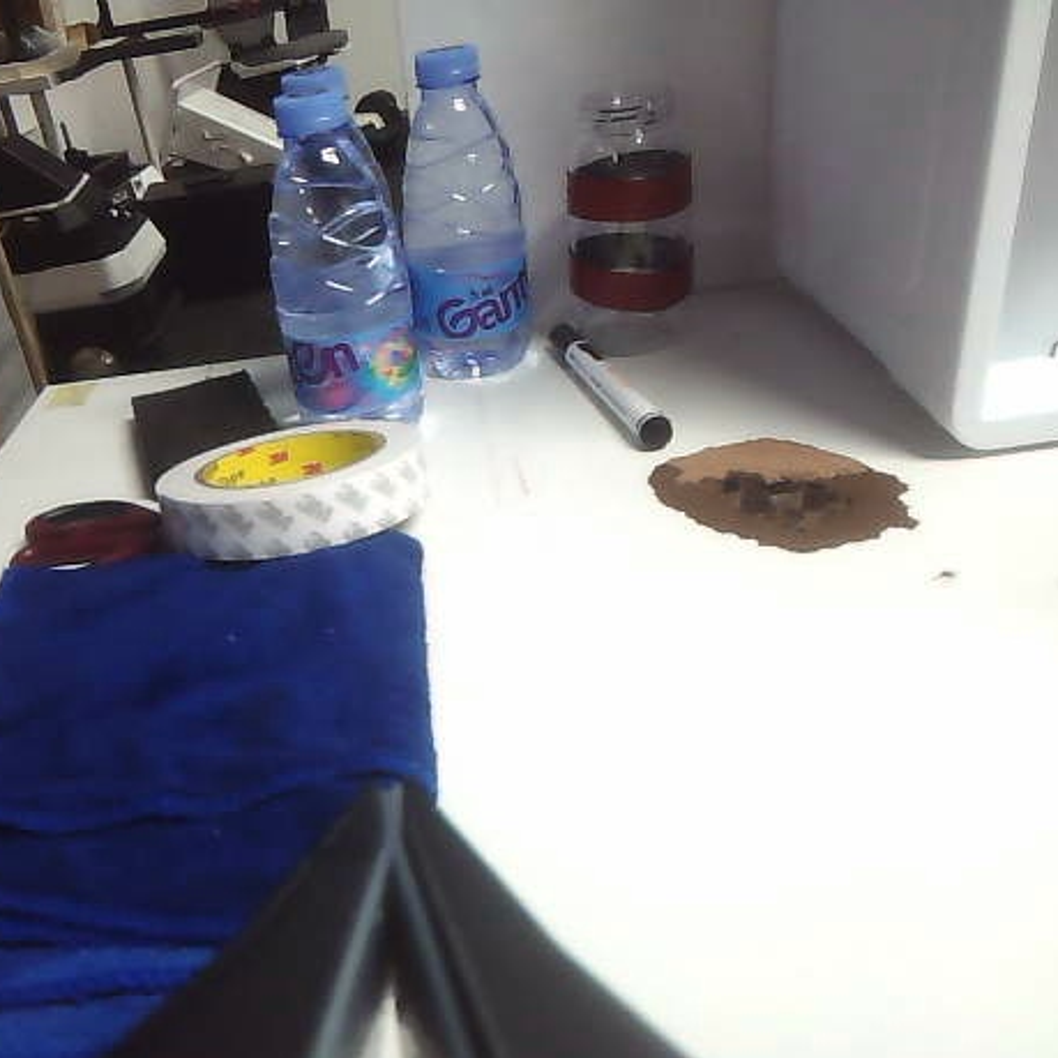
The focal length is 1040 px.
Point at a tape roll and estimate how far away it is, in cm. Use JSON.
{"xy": [282, 494], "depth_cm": 40.7}
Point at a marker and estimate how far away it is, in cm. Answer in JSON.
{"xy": [644, 425], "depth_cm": 48.3}
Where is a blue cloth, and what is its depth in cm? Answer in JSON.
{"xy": [31, 828], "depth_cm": 30.8}
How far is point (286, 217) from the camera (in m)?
0.489
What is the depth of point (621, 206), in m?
0.549
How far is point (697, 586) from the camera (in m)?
0.389
